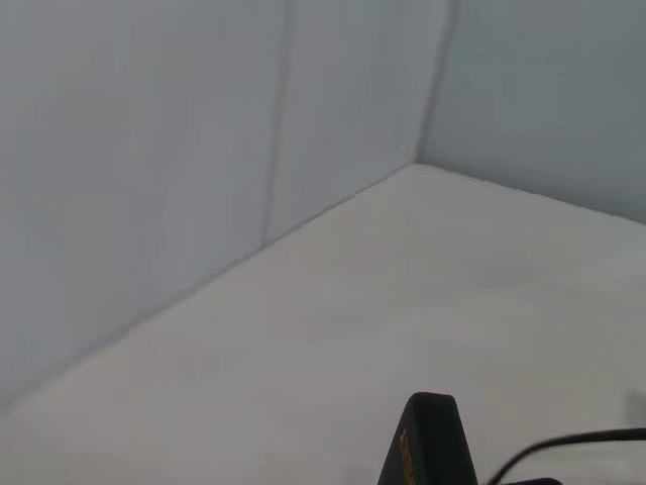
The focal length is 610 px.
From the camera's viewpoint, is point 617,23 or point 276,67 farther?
point 617,23

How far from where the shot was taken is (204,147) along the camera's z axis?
1.484ft

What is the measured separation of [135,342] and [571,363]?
32.9 cm

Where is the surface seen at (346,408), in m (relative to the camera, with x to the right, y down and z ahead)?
(0.020, 0.107, 0.403)

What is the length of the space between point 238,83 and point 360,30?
7.78 inches

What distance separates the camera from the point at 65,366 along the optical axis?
1.328ft

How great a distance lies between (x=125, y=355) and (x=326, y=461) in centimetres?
15.9

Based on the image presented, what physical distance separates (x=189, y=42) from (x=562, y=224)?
52.4cm

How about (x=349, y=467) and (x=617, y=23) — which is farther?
(x=617, y=23)

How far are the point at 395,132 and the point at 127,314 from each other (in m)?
0.459

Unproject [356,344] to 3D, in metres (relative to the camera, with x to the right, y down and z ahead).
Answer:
(0.031, 0.075, 0.469)

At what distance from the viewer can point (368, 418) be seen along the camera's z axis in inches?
15.62

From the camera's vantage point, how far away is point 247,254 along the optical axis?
0.568 m

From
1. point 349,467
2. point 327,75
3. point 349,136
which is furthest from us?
point 349,136

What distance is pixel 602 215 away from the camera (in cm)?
79.2

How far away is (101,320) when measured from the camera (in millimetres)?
422

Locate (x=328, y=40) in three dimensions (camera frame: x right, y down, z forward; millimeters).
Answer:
(11, -184, 554)

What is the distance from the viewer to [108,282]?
0.414m

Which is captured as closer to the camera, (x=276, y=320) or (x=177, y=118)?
(x=177, y=118)

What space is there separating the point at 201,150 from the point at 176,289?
11.4cm

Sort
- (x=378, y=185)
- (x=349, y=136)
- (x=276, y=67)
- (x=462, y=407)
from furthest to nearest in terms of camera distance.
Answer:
1. (x=378, y=185)
2. (x=349, y=136)
3. (x=276, y=67)
4. (x=462, y=407)

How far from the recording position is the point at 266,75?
487mm

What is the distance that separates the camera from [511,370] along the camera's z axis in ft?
1.520
